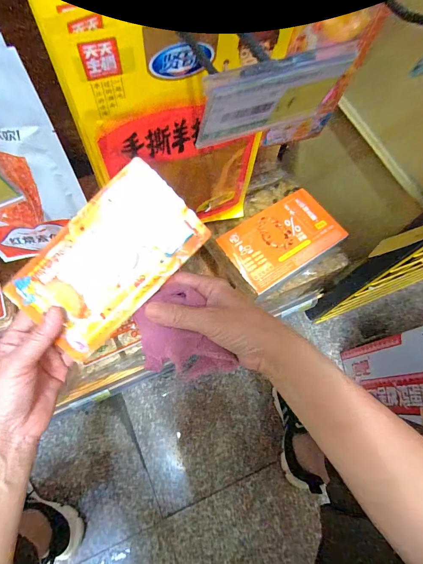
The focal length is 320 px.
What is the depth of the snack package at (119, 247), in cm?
28.9
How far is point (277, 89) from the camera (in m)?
0.161
